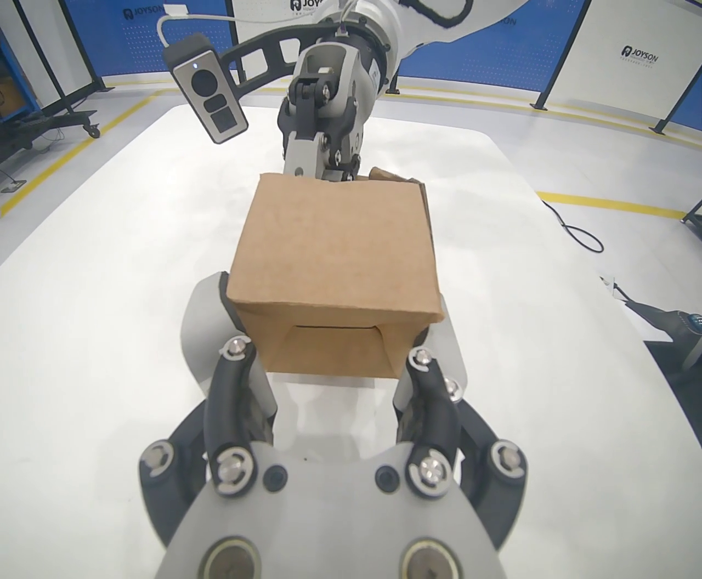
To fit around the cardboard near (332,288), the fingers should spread 7.8 centimetres.
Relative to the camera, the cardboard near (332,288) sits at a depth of 9.6 centimetres.
